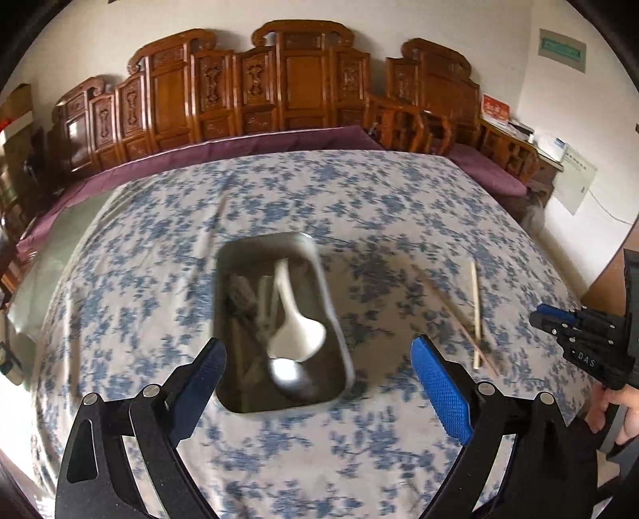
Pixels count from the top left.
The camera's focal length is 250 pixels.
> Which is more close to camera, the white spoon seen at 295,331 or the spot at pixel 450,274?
the white spoon seen at 295,331
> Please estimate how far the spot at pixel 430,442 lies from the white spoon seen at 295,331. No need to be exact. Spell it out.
nineteen centimetres
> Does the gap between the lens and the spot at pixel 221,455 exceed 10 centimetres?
yes
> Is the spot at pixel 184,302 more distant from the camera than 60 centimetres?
no
